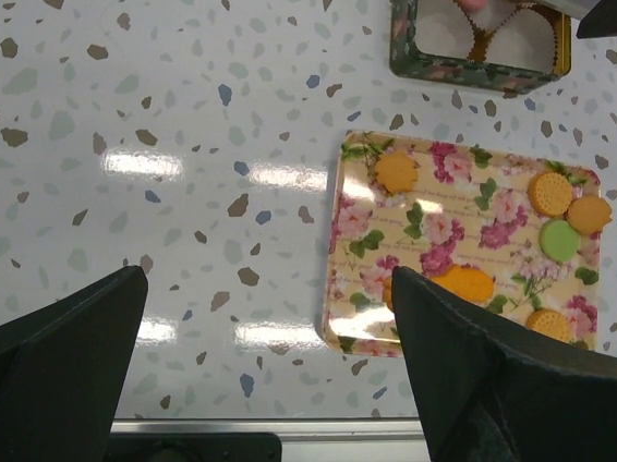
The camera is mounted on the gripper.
**For someone standing behind the camera and looking the same way, is the orange cookie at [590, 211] to their right or left?**
right

**Pushed sideways the long way to the frame's border, which border does the tray at [469, 214] hit, left or right?**
left

